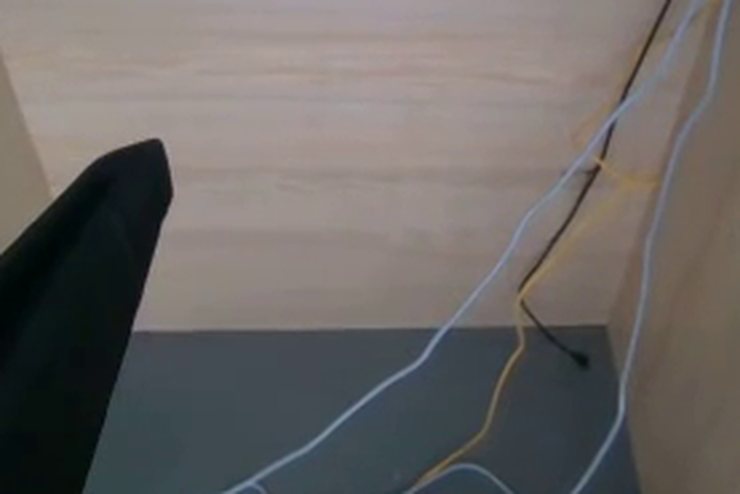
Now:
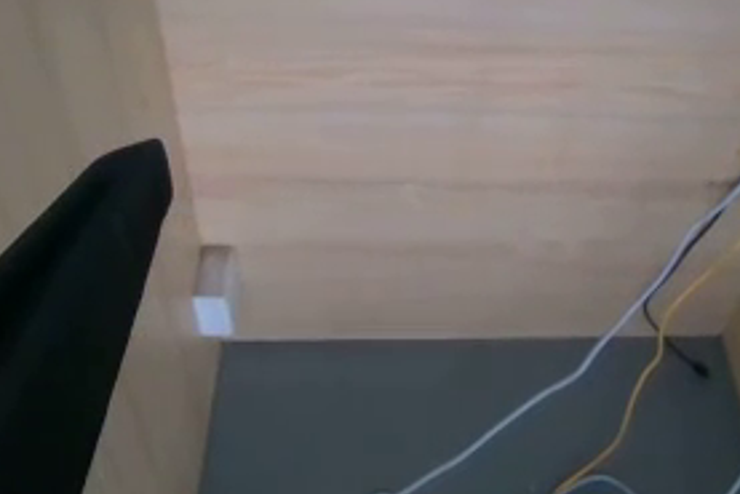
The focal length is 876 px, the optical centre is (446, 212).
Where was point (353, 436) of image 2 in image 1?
[223, 423]
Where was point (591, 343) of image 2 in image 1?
[471, 332]
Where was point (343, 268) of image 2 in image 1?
[210, 256]
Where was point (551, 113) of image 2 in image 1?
[392, 99]
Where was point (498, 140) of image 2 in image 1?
[343, 126]
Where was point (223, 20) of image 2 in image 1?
[46, 6]
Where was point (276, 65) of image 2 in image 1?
[107, 51]
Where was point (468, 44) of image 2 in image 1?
[296, 29]
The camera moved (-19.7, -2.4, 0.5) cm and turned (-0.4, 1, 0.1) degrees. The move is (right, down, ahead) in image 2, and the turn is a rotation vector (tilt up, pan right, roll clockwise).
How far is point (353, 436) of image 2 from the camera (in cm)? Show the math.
Same point in image 1: (223, 423)
Lens distortion: small
Without the rotation = (223, 423) rotated by (0.4, -1, -0.1) degrees = (207, 418)
Shift in x = 207 - 353 = -146 px
Pixels from centre = 207 - 446 = -239 px
Depth = (focal length · move right - pixels from centre · move ahead) / shift = (876 · (-19.7) - (-239) · 0.5) / (-146) = (-17257.2 - (-119.5)) / (-146) = -17137.7 / (-146) = 117.4 cm
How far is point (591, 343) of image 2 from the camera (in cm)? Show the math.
Same point in image 1: (471, 332)
Lens distortion: small
Without the rotation = (471, 332) rotated by (0.4, -1, -0.1) degrees = (456, 326)
Shift in x = 456 - 591 = -135 px
Pixels from centre = 456 - 446 = 10 px
Depth = (focal length · move right - pixels from centre · move ahead) / shift = (876 · (-19.7) - 10 · 0.5) / (-135) = (-17257.2 - 5) / (-135) = -17262.2 / (-135) = 127.9 cm
